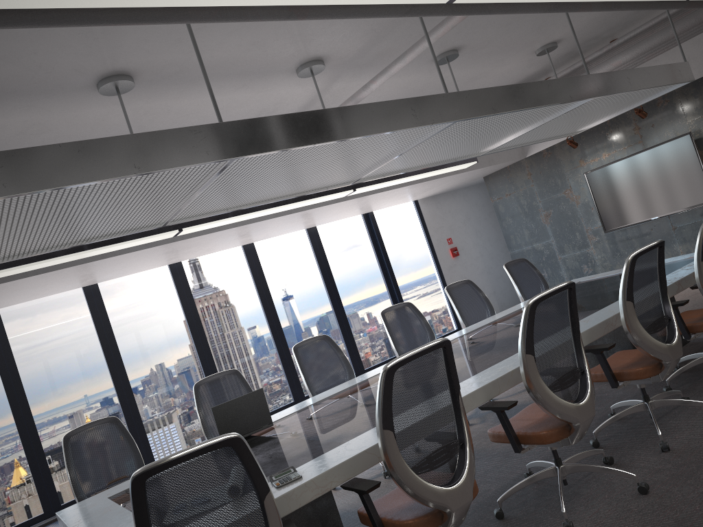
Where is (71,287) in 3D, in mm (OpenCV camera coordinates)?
(-3345, 283, 7279)

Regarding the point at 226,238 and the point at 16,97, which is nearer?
the point at 16,97

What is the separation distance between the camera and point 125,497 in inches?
140

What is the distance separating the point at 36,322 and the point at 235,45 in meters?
4.93

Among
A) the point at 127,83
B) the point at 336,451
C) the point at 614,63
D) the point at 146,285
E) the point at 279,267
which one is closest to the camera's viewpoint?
the point at 336,451

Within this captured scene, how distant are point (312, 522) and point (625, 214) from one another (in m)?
7.08

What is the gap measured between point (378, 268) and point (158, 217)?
21.7 feet

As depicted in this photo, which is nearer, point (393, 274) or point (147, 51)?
point (147, 51)

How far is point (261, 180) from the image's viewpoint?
3890 millimetres

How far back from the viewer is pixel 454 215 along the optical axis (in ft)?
37.4

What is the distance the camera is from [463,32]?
18.2 feet

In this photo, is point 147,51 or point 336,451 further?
point 147,51

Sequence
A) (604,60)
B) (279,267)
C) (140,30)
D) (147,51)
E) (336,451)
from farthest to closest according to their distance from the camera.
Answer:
(279,267), (604,60), (147,51), (140,30), (336,451)

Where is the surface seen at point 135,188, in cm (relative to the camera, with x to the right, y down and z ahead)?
(-109, -38, 308)

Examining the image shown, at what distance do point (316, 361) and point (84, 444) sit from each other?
192 cm

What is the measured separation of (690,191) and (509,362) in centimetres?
564

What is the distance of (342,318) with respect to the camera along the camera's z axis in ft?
31.9

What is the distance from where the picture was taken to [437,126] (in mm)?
4050

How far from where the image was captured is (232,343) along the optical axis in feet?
28.5

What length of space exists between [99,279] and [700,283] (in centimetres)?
637

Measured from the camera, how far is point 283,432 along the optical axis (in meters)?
3.89

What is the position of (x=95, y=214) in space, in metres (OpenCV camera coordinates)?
(-1.40, -0.27, 3.33)

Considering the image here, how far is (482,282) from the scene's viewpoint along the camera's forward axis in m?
11.4
